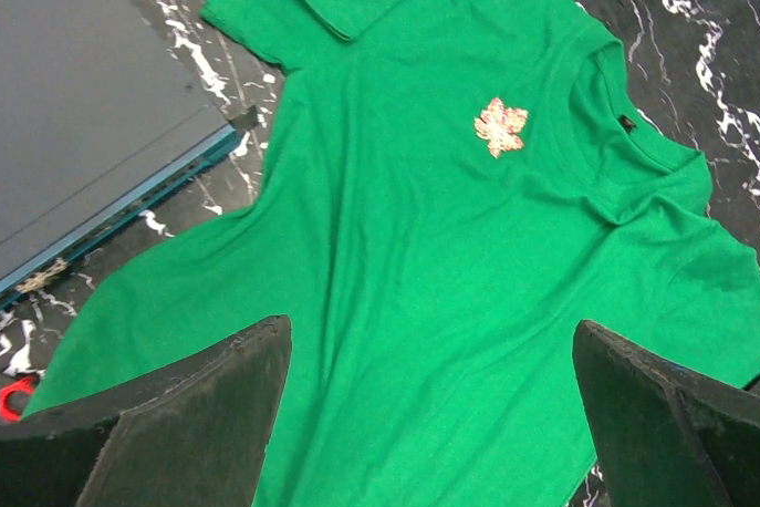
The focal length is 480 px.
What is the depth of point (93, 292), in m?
0.311
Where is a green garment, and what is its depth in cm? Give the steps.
Position in the image: (437, 251)
Opposite edges: (126, 265), (757, 265)
Size in the image = 757 - 126 = 631 px
Physical size: about 52.0 cm
Distance = focal length * physical size / size in the image = 480 * 52.0 / 631 = 39.6 cm
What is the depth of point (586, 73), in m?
0.408
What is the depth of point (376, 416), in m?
0.367
